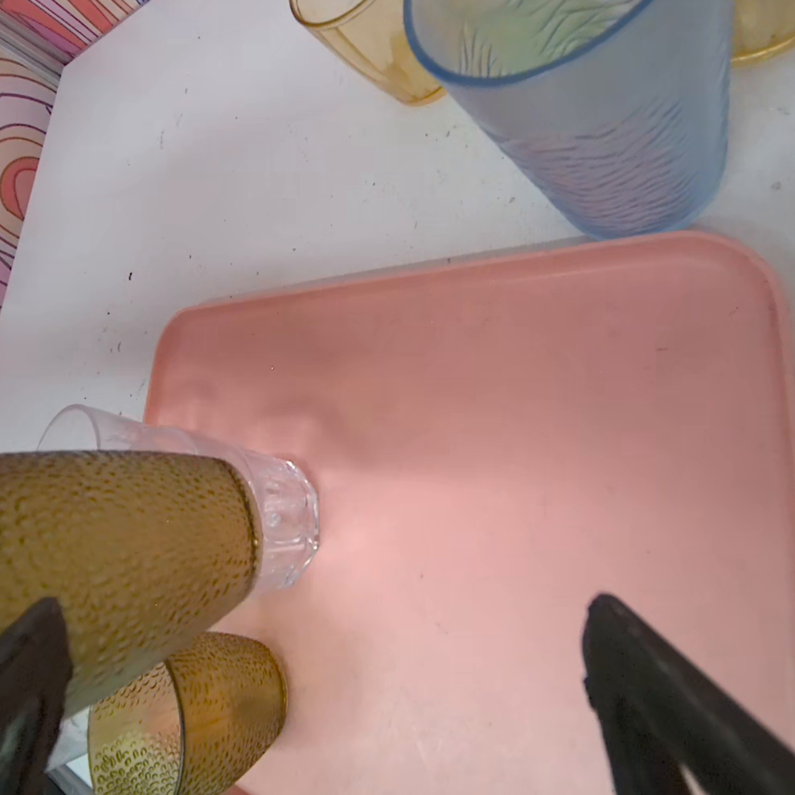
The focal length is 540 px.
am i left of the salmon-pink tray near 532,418 Yep
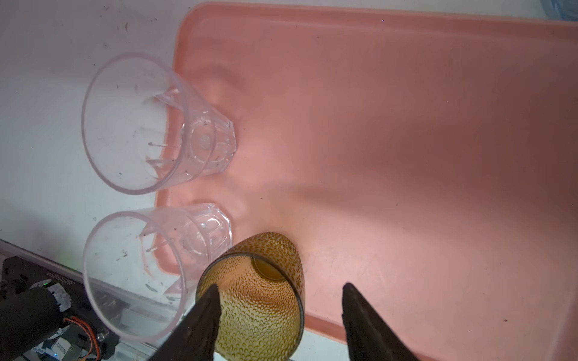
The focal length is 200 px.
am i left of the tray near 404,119 Yep
